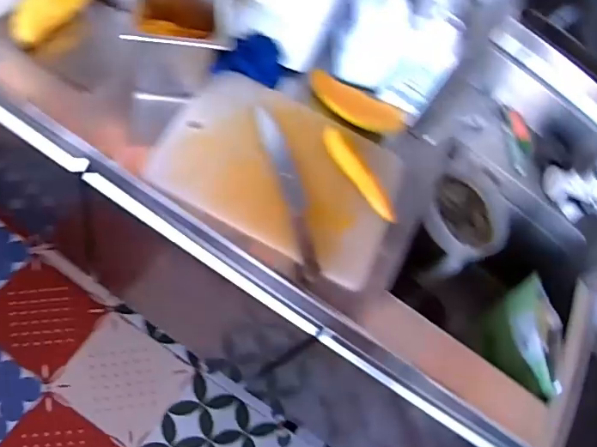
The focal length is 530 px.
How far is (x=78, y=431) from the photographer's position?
51.39 inches

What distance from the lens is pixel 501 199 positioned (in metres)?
1.072

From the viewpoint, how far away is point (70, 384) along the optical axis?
4.435 feet

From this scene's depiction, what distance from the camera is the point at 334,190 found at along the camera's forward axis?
2.819 feet

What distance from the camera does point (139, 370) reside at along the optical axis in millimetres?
1419

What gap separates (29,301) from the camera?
1.412 meters

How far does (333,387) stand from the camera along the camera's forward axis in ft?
4.999

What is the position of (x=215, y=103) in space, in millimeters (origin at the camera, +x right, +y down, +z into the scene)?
(-141, -209, 896)

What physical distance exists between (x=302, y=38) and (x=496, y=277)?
695 mm

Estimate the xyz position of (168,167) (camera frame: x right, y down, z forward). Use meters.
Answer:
(-0.209, -0.090, 0.831)

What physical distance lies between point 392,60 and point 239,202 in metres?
0.420

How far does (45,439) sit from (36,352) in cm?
26.4

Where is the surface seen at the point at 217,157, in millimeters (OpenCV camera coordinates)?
(-135, -110, 866)

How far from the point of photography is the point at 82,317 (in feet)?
4.753

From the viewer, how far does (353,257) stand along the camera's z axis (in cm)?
83.9
